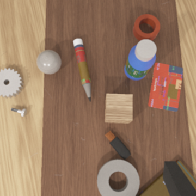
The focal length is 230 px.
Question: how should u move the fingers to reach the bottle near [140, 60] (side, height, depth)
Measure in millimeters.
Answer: The hand-frame displacement from the fingertips to the bottle near [140, 60] is 72 mm right, 14 mm up and 259 mm forward.

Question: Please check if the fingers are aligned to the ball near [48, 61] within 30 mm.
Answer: no

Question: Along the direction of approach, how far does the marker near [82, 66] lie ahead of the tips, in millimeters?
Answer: The marker near [82, 66] lies ahead of the gripper tips, along the gripper axis, by 320 mm.

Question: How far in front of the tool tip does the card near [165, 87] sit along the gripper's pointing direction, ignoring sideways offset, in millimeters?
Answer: Measured along the approach axis, the fingertips are short of the card near [165, 87] by 320 mm.

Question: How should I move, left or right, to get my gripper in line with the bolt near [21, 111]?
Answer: To line up with the bolt near [21, 111], the gripper must shift left.

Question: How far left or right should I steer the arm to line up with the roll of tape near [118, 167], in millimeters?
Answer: Compared with the fingertips, the roll of tape near [118, 167] sits off to the side by 40 mm right.

